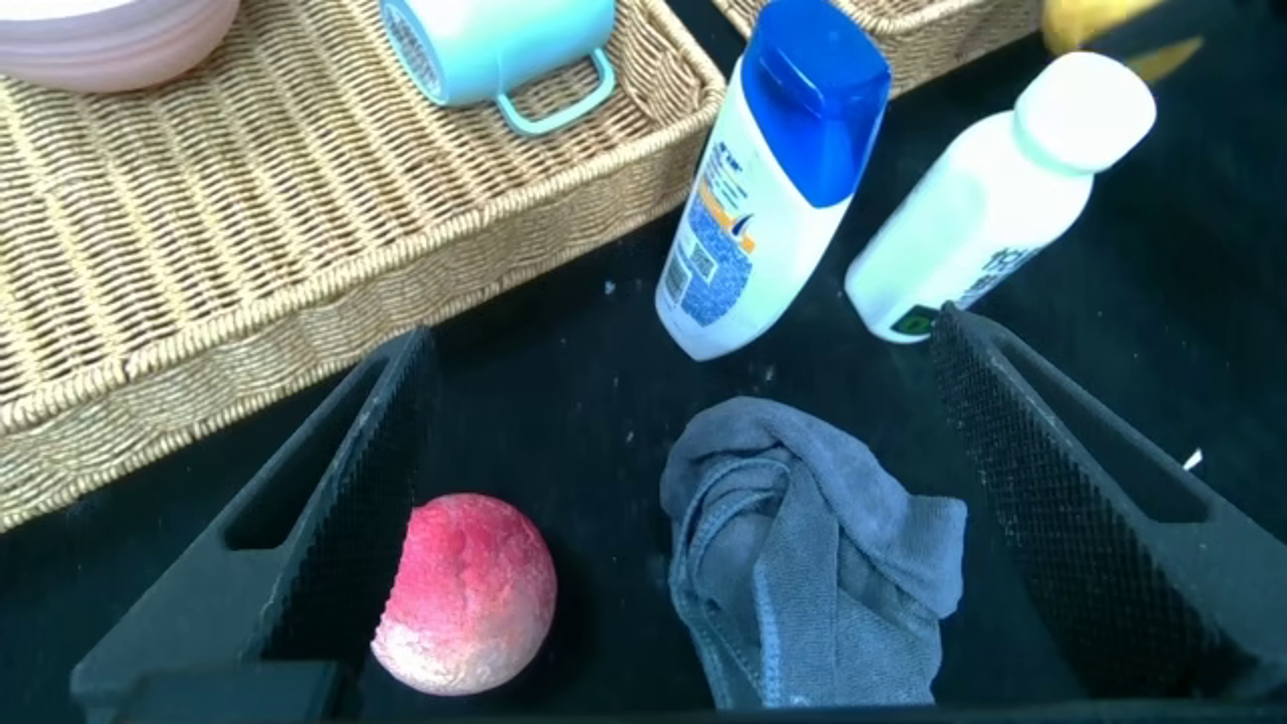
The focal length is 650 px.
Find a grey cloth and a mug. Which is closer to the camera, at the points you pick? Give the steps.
Grey cloth: at (815, 566), depth ~ 22.2 cm
Mug: at (475, 47), depth ~ 30.3 cm
Depths: 22.2 < 30.3
Answer: grey cloth
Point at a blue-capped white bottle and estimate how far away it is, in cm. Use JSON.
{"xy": [793, 137], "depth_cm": 19.3}
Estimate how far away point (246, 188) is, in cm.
31.2
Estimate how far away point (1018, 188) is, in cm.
24.2
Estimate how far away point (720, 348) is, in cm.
30.0
